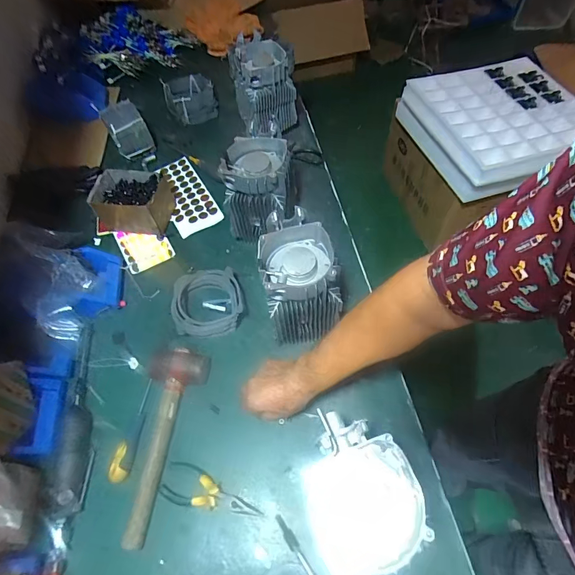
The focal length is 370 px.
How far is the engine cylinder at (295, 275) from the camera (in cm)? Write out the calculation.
Edge pixels: (277, 211), (307, 343)
True span ≈ 23.8 cm
Span in the image = √((307 - 277)² + (343 - 211)²) = 135 px
Distance = focal length · true span / span in the image = 370 · 23.8 / 135 = 65.2 cm
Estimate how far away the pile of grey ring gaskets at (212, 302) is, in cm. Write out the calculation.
Edge pixels: (170, 305), (246, 305)
True span ≈ 14.3 cm
Span in the image = 246 - 170 = 76 px
Distance = focal length · true span / span in the image = 370 · 14.3 / 76 = 69.6 cm
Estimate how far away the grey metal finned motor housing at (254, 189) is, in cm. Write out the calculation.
Edge pixels: (253, 137), (253, 241)
True span ≈ 21.4 cm
Span in the image = 241 - 137 = 104 px
Distance = focal length · true span / span in the image = 370 · 21.4 / 104 = 76.1 cm
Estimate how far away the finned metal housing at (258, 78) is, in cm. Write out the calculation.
Edge pixels: (256, 33), (271, 133)
True span ≈ 25.3 cm
Span in the image = √((271 - 256)² + (133 - 33)²) = 101 px
Distance = focal length · true span / span in the image = 370 · 25.3 / 101 = 92.7 cm
